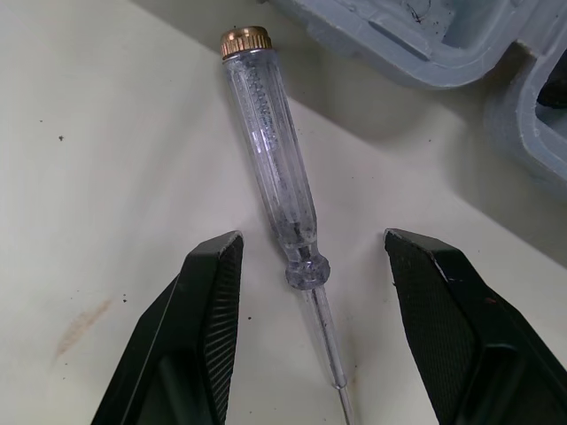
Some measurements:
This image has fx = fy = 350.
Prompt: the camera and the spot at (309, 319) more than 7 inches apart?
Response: No

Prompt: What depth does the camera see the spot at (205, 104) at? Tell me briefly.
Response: Somewhere near 3.6 inches.

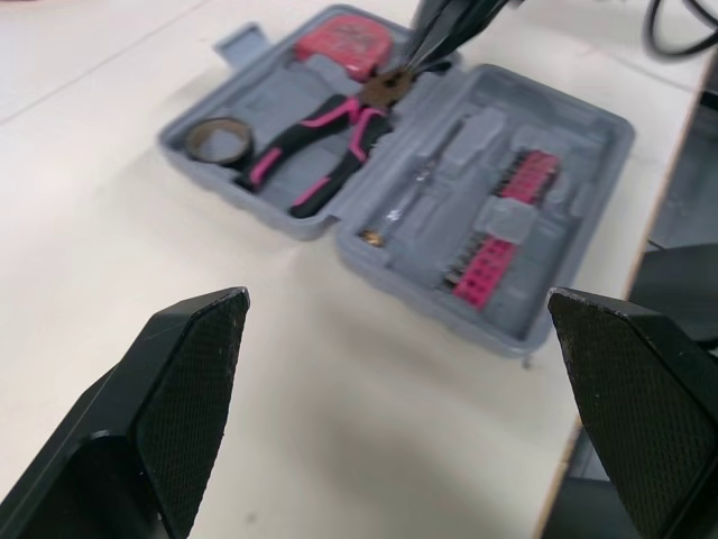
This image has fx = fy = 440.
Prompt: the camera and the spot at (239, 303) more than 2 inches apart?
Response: Yes

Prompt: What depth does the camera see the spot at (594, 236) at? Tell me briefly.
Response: Somewhere near 10.3 inches.

